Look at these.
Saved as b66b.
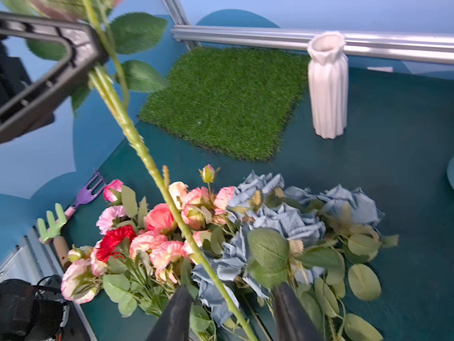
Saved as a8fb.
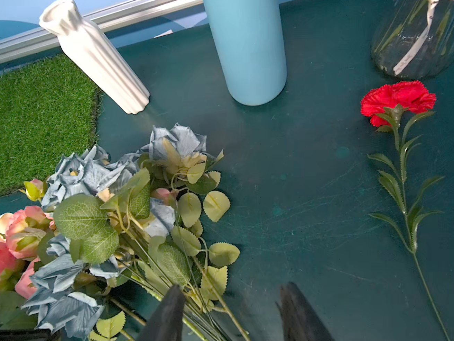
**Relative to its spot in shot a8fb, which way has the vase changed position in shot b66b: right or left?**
right

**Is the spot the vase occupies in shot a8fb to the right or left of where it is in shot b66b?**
left

